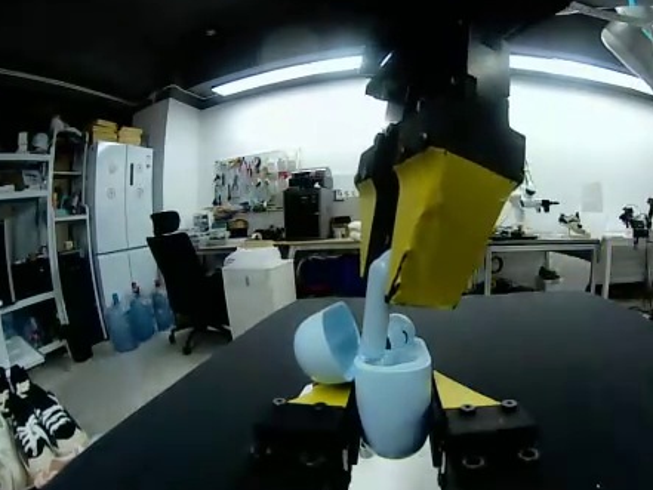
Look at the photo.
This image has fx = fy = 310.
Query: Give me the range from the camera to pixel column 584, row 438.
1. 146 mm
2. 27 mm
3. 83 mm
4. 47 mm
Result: 1
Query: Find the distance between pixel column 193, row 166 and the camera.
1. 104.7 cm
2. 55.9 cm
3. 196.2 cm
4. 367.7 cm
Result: 4
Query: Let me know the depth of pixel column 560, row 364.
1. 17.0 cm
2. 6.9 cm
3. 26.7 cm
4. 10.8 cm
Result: 3
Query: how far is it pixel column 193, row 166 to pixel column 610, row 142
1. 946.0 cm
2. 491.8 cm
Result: 2
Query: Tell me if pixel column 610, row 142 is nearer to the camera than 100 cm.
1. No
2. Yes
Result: 1
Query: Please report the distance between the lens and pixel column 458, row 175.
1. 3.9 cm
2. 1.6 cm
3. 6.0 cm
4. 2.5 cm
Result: 3
